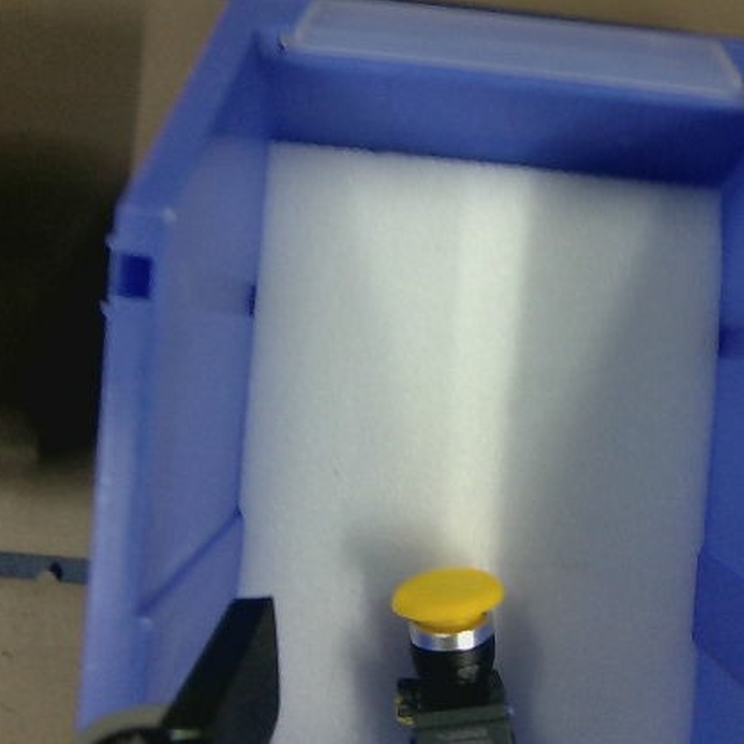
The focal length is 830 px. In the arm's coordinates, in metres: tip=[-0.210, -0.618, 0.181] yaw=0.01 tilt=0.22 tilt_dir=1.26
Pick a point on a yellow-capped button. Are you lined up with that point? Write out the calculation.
Yellow-capped button: at (447, 639)
Spot straight below the gripper: (472, 509)
Error right in the image ≈ -0.011 m
Error up in the image ≈ -0.037 m
Image right, in the arm's axes = (cos(yaw), sin(yaw)) = (cos(0.01), sin(0.01)) = (1.000, 0.010)
Image up, in the arm's axes = (-sin(yaw), cos(yaw)) = (-0.010, 1.000)
Move = error right * image right + error up * image up = -0.011 * (1.000, 0.010) + (-0.037) * (-0.010, 1.000) = (-0.011, -0.037) m
Goal = tip + move = (-0.210, -0.618) + (-0.011, -0.037) = (-0.221, -0.655) m
Length of the move = sqrt((-0.011)^2 + (-0.037)^2) = 0.039 m
Lined up (within 0.02 m)? 0.039 >= 0.02, so no
